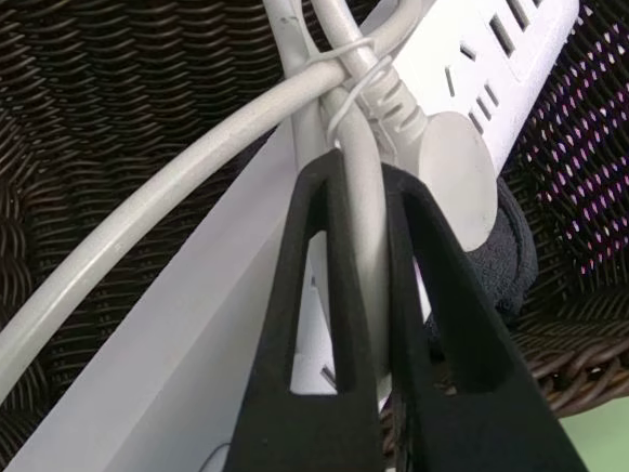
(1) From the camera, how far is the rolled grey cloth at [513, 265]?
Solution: 10.2 in
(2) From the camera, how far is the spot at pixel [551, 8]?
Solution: 10.6 in
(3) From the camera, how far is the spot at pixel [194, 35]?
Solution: 11.3 in
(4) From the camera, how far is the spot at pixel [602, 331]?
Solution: 9.1 in
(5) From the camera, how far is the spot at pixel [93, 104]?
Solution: 12.1 in
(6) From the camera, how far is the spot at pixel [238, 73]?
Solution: 12.3 in
